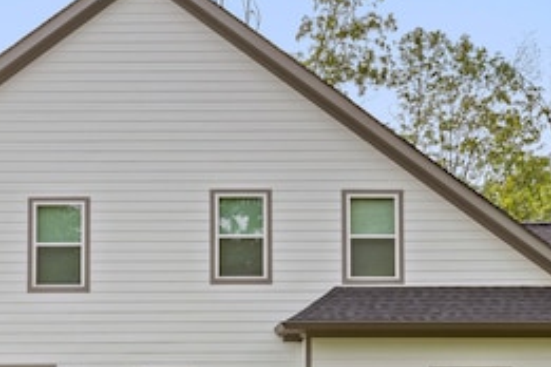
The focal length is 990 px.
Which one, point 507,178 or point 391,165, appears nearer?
point 391,165

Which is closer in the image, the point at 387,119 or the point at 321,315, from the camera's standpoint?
the point at 321,315

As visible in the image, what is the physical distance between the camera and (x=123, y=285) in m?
13.9

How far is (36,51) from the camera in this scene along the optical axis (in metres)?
14.3

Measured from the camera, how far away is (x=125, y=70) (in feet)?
47.4

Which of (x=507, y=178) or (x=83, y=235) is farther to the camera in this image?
(x=507, y=178)

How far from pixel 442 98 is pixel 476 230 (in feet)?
50.9

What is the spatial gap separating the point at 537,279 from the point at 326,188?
10.8ft

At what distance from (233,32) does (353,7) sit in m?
16.0

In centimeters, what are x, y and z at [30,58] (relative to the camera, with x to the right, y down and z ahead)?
(-352, -180, 1432)

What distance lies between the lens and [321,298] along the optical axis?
45.8 feet

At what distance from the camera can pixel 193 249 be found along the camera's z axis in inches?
554

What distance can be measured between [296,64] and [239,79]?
0.84m

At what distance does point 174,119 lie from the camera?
1437 centimetres

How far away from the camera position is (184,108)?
14.4m

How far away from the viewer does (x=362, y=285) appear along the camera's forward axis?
1420cm

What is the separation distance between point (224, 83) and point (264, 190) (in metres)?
1.66

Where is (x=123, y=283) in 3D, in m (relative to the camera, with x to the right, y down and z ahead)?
(-2.16, 1.42, 13.91)

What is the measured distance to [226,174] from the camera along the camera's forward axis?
46.9 feet

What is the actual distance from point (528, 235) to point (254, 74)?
4.54 meters

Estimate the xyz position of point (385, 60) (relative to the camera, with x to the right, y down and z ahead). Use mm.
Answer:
(3180, -3562, 29674)
